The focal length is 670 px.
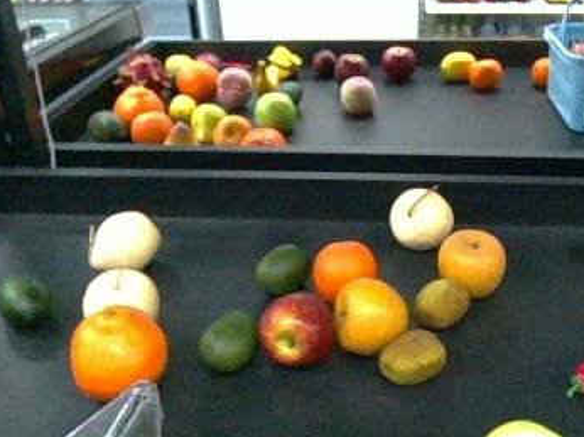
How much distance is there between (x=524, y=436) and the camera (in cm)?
53.2

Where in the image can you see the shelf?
[576, 299]

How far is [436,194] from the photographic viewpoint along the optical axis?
923mm

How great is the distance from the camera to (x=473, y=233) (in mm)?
836

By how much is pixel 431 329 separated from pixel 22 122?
2.342 feet

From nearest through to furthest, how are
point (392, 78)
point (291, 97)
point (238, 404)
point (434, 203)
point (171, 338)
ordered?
point (238, 404) < point (171, 338) < point (434, 203) < point (291, 97) < point (392, 78)

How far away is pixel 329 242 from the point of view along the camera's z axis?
973 mm

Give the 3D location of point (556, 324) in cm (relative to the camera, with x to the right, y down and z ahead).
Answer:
(31.4, 12.6, 76.3)

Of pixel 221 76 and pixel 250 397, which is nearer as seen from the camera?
pixel 250 397

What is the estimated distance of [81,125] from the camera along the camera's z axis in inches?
57.63

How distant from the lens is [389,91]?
1599 mm

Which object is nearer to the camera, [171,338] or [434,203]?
[171,338]

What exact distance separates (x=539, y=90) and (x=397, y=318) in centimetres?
105.5

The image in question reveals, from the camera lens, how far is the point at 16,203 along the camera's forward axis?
3.616 feet

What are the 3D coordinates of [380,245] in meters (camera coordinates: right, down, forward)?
(0.128, 0.039, 0.954)

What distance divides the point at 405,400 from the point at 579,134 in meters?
0.87

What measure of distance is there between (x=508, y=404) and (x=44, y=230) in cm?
72.9

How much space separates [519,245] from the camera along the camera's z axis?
0.93m
